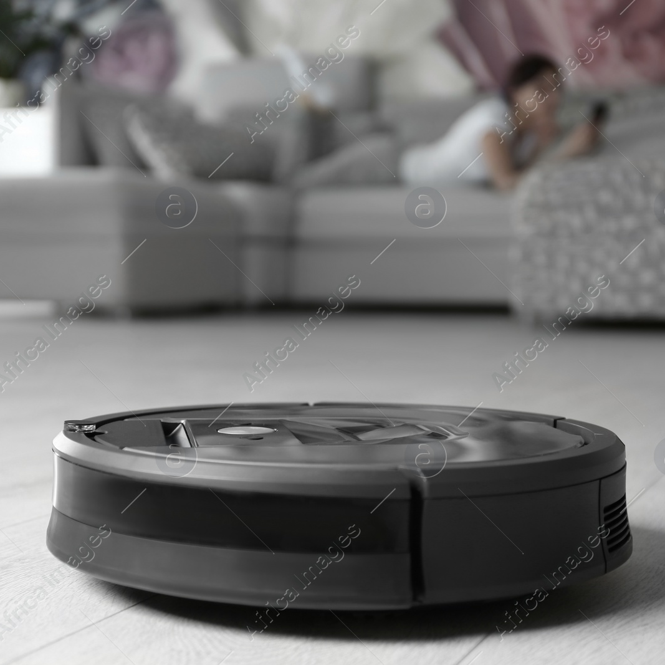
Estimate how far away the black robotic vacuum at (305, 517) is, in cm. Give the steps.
Endpoints: (50, 509), (628, 509)
Real size ≈ 28.8 cm
Size in pixels = 628 - 50 = 578 px
Focal length ≈ 990 px
Distance from the camera = focal length × real size / size in pixels = 990 × 28.8 / 578 = 49.3 cm
